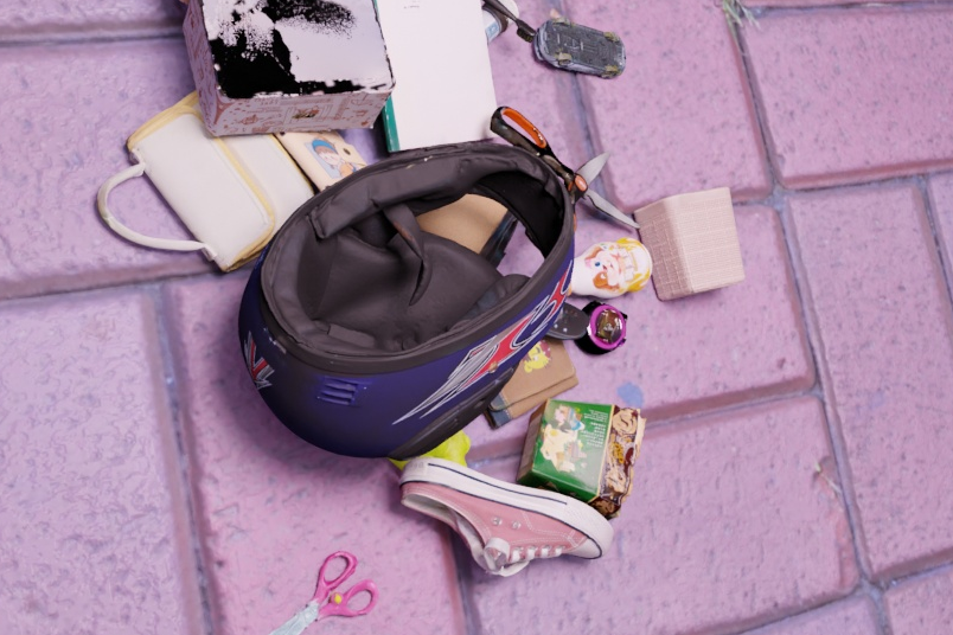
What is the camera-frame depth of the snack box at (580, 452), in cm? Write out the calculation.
Edges: (524, 444), (634, 470)
Actual size across the line of sight ~ 11.9 cm
Size in pixels = sqrt((634 - 524)**2 + (470 - 444)**2) = 113 px
Focal length ~ 1090 px
Distance = focal length * actual size / size in pixels = 1090 * 11.9 / 113 = 114.8 cm
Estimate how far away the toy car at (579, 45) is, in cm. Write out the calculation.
Edges: (534, 36), (625, 61)
Actual size across the line of sight ~ 11.1 cm
Size in pixels = sqrt((625 - 534)**2 + (61 - 36)**2) = 94 px
Distance = focal length * actual size / size in pixels = 1090 * 11.1 / 94 = 128.7 cm
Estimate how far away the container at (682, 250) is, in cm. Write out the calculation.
Edges: (680, 194), (702, 293)
Actual size across the line of sight ~ 11.7 cm
Size in pixels = sqrt((702 - 680)**2 + (293 - 194)**2) = 101 px
Distance = focal length * actual size / size in pixels = 1090 * 11.7 / 101 = 126.3 cm
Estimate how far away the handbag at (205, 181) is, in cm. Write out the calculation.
Edges: (129, 136), (282, 225)
Actual size across the line of sight ~ 17.2 cm
Size in pixels = sqrt((282 - 129)**2 + (225 - 136)**2) = 177 px
Distance = focal length * actual size / size in pixels = 1090 * 17.2 / 177 = 105.9 cm
